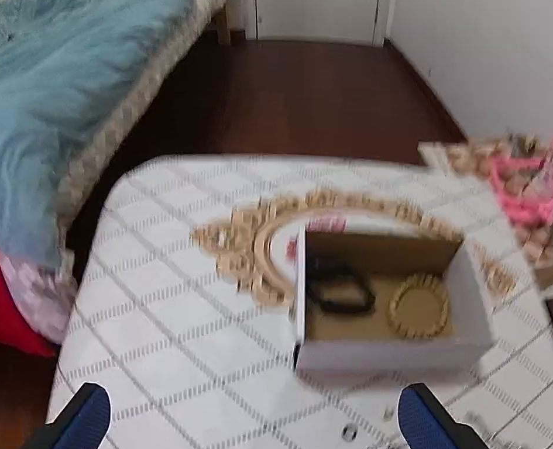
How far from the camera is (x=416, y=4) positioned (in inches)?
65.17

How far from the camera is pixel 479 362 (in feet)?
1.055

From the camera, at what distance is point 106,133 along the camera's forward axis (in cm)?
62.8

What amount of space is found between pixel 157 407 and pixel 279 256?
212 mm

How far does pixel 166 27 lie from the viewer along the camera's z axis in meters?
0.885

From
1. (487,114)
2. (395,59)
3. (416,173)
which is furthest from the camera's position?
(395,59)

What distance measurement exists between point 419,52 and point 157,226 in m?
1.883

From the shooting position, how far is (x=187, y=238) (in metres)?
0.426

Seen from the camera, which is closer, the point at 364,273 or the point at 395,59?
the point at 364,273

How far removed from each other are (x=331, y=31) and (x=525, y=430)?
249.0 centimetres

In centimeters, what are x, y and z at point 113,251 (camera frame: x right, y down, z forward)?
(-20.0, 2.9, 41.1)

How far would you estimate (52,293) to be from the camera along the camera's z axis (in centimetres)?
45.4

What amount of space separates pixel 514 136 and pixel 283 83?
1149 millimetres

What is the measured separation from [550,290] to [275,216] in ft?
2.389

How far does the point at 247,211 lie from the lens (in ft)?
1.506

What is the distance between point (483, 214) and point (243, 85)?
58.54 inches

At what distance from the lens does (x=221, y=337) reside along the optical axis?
13.36 inches

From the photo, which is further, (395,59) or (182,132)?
(395,59)

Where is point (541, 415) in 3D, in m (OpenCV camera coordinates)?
(0.299, 0.191, 0.272)

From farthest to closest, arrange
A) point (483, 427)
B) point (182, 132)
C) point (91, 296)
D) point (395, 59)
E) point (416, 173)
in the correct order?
point (395, 59) > point (182, 132) > point (416, 173) > point (91, 296) > point (483, 427)

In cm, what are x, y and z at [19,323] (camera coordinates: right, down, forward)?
(-43.8, 15.2, 48.2)

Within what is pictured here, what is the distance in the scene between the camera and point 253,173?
51.3 cm

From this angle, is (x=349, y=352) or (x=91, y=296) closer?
(x=349, y=352)
